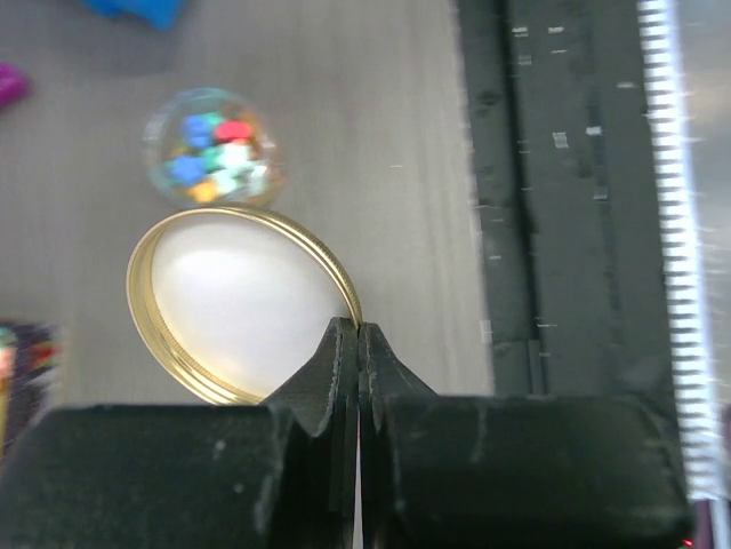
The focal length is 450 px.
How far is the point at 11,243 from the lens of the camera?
35.6 cm

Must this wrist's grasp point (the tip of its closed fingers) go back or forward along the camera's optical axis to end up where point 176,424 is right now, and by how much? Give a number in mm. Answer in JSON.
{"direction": "back", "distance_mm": 117}

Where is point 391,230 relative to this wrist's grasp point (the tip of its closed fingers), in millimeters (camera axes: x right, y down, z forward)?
(23, -55, 204)

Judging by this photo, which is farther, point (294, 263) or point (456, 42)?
point (456, 42)

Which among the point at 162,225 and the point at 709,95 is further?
the point at 709,95

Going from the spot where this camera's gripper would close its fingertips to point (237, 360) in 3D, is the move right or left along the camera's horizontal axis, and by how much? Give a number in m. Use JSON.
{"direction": "left", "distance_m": 0.044}

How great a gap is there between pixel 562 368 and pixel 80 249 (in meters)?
0.393

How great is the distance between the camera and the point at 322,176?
355 mm

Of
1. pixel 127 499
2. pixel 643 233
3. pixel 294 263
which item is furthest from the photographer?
pixel 643 233

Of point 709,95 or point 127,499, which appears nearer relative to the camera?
point 127,499

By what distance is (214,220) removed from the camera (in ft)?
0.461

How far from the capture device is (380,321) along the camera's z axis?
0.351 m

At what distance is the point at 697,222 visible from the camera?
0.348 m

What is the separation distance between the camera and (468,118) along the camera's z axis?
1.210 feet

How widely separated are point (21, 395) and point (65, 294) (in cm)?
8.1

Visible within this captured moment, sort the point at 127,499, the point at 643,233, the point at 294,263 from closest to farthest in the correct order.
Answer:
the point at 127,499, the point at 294,263, the point at 643,233

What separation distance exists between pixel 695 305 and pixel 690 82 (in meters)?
0.177

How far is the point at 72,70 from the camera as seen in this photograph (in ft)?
1.181

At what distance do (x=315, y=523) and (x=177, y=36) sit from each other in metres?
0.405

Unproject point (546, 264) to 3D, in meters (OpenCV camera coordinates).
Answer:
(0.141, -0.010, 0.350)

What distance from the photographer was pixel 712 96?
1.153ft

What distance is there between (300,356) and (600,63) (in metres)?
0.347

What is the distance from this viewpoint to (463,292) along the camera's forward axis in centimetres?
35.1

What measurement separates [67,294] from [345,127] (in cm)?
25.8

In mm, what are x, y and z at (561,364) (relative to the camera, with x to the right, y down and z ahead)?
(152, 68, 347)

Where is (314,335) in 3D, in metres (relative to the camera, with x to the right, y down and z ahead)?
(-0.018, 0.020, 0.153)

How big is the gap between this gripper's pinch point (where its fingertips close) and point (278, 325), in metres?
0.028
